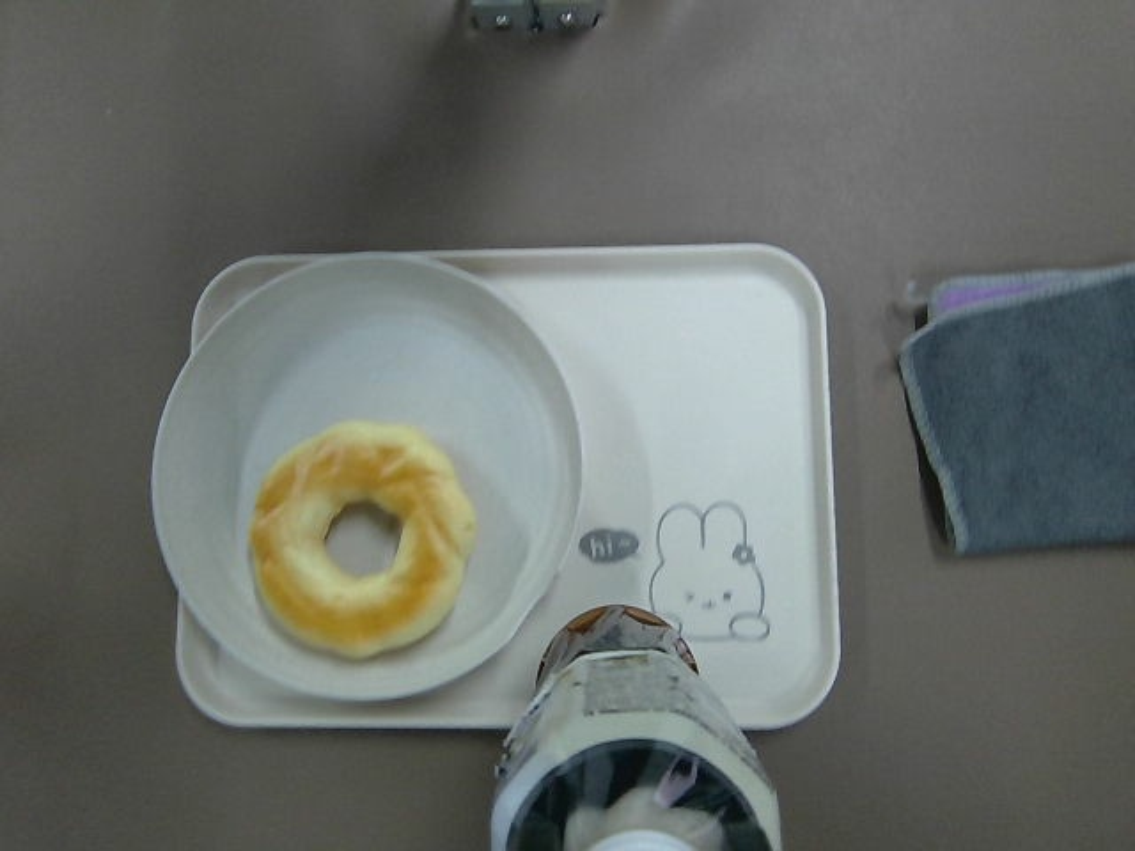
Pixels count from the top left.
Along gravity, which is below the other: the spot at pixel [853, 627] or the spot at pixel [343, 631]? the spot at pixel [853, 627]
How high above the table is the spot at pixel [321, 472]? 3.4 cm
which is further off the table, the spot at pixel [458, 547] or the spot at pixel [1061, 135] the spot at pixel [458, 547]
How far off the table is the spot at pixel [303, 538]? 3.2 cm
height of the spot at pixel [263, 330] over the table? 2.0 cm
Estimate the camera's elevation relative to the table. 39.6 cm
